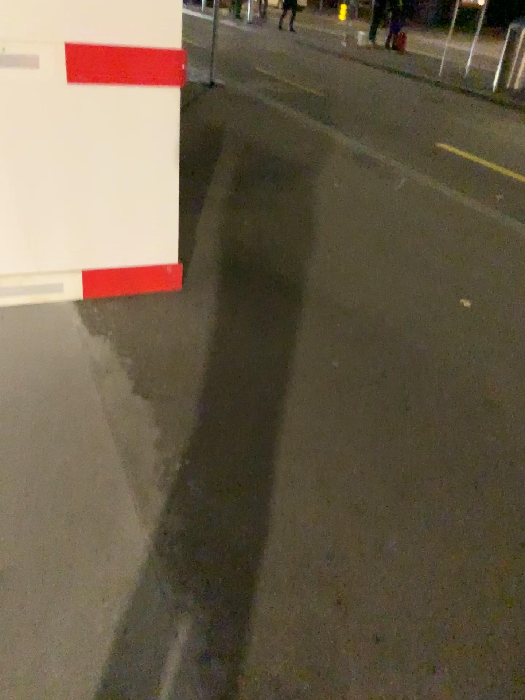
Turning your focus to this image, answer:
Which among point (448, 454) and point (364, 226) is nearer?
point (448, 454)

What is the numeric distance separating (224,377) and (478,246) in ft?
8.76

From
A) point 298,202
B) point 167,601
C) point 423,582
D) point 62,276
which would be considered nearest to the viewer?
point 167,601

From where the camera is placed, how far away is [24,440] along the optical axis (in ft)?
6.31

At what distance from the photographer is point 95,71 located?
2348 millimetres

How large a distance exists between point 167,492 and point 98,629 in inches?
18.1

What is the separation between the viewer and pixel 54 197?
255cm

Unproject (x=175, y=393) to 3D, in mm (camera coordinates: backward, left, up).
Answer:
(-2197, 329, -195)

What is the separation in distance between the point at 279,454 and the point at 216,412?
0.99 feet

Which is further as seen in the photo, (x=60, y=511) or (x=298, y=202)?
(x=298, y=202)

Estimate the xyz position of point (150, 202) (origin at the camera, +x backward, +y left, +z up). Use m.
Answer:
(-2.77, 0.53, 0.67)

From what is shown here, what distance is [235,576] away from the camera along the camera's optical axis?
157cm

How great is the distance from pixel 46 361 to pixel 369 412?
4.22 ft

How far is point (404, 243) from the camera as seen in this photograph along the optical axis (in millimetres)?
4062

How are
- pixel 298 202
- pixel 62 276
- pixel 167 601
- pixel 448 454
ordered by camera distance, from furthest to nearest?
1. pixel 298 202
2. pixel 62 276
3. pixel 448 454
4. pixel 167 601

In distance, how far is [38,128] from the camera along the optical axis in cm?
238

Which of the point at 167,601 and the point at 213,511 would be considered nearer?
the point at 167,601

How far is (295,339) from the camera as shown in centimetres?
265

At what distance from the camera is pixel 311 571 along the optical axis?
5.28 feet

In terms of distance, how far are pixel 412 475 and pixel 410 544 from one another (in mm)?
313

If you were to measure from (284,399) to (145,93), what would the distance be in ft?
4.72

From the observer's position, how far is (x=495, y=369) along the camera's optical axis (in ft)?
8.74

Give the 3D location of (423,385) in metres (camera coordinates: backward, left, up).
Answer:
(-2.47, -0.70, -0.18)
